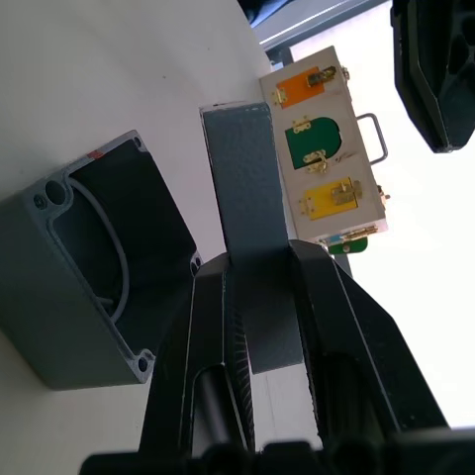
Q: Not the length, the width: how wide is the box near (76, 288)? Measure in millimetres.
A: ~83 millimetres
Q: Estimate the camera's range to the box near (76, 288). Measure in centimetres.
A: ~10.8 centimetres
